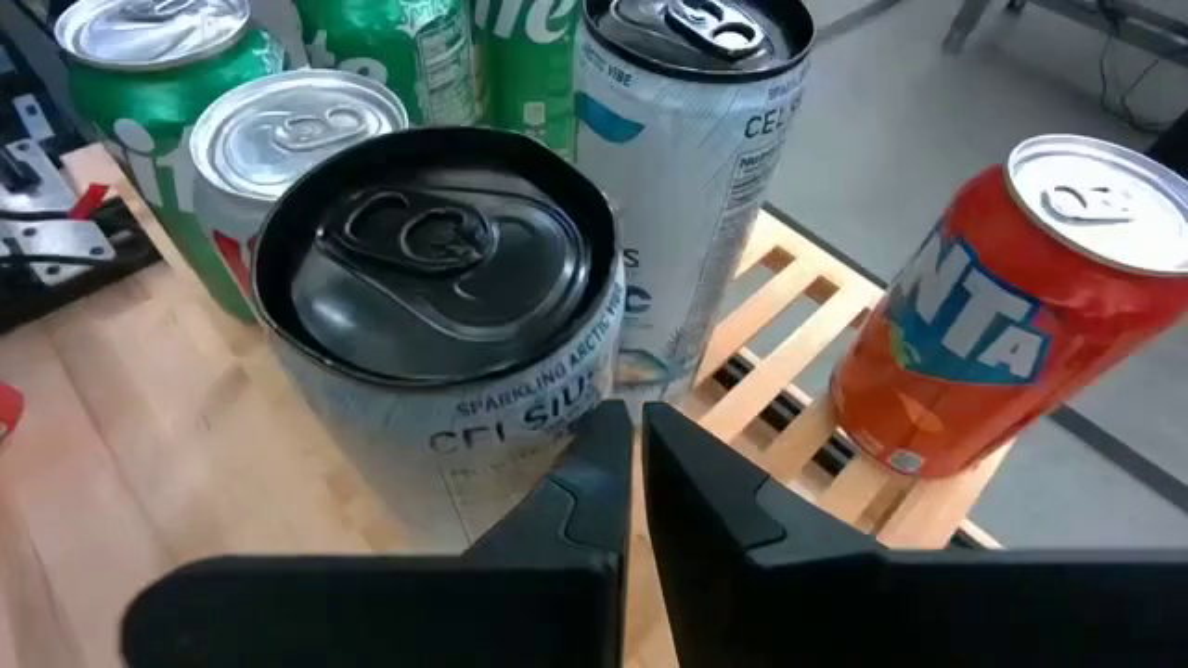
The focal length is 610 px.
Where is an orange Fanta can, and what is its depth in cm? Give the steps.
Position in the image: (982, 318)
Opposite edges: (945, 209), (1075, 392)
Size in pixels = sqrt((1075 - 945)^2 + (392 - 209)^2) = 224 px
Physical size ≈ 6.6 cm
Depth = focal length * physical size / size in pixels = 610 * 6.6 / 224 = 18.0 cm
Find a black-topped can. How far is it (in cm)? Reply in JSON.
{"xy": [502, 436], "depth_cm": 9.7}
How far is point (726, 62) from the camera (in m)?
0.13
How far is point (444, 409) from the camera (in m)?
0.09
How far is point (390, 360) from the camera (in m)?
0.09
